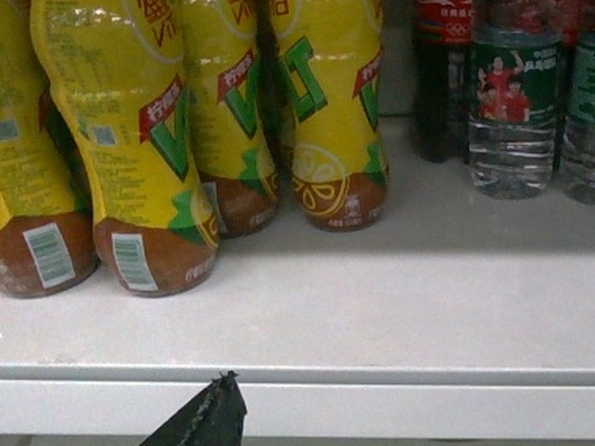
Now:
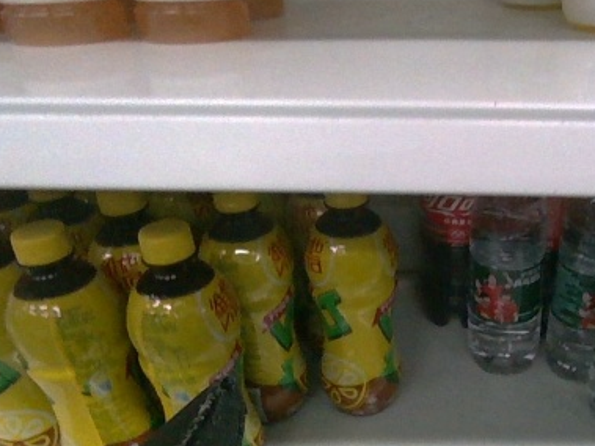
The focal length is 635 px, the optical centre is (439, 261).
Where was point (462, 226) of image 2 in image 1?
[462, 19]
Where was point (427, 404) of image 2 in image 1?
[421, 222]
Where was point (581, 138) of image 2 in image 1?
out of view
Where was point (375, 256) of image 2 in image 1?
out of view
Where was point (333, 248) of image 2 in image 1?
out of view
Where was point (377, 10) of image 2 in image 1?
out of view
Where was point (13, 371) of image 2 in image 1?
out of view
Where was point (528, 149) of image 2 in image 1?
out of view
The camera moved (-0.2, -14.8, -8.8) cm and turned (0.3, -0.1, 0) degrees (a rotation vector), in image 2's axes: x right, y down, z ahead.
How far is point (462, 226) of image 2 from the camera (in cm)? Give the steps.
Match in image 1: (462, 19)
Lens distortion: small
Corrected for the turn = (462, 19) rotated by (-0.3, 0.1, 0) degrees = (463, 23)
Shift in y = 23 - 226 = -203 px
Pixels from centre = 23 - 261 = -238 px
Depth = (focal length × move down - pixels from centre × move ahead) / shift = (635 × (-14.8) - (-238) × (-8.8)) / (-203) = (-9398 - 2094.4) / (-203) = -11492.4 / (-203) = 56.6 cm
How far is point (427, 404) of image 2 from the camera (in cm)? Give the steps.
Match in image 1: (421, 222)
Lens distortion: small
Corrected for the turn = (421, 222) rotated by (-0.3, 0.1, 0) degrees = (422, 225)
Shift in y = 225 - 404 = -179 px
Pixels from centre = 225 - 261 = -36 px
Depth = (focal length × move down - pixels from centre × move ahead) / shift = (635 × (-14.8) - (-36) × (-8.8)) / (-179) = (-9398 - 316.8) / (-179) = -9714.8 / (-179) = 54.3 cm
